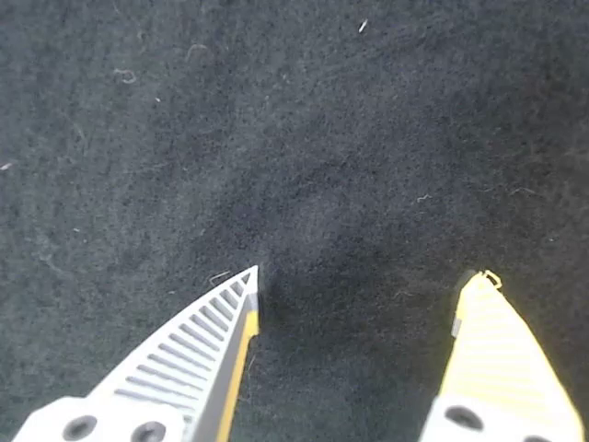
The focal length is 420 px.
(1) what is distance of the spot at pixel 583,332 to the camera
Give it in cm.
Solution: ~12.9 cm
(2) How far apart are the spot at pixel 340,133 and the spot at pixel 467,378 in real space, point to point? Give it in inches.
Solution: ~2.8 in
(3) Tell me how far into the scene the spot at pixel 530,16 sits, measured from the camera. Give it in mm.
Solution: ~119 mm
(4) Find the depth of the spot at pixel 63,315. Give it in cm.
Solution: ~12.8 cm
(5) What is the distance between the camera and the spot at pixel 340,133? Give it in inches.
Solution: ~4.8 in
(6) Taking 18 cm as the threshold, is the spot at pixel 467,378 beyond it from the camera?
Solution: nope
